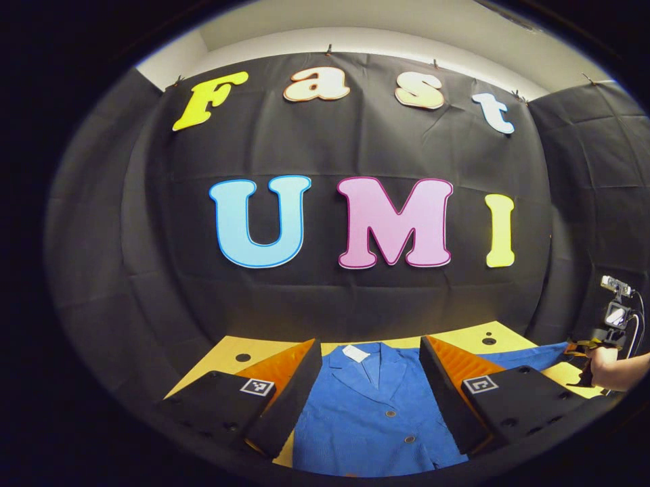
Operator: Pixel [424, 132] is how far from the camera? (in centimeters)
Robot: around 53.1 cm
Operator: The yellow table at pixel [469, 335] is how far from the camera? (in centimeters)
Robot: around 56.3 cm
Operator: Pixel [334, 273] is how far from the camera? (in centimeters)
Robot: around 61.7 cm
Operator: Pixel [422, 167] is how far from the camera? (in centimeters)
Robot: around 54.7 cm
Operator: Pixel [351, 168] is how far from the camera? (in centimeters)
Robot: around 57.3 cm
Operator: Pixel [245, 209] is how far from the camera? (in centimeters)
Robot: around 59.7 cm
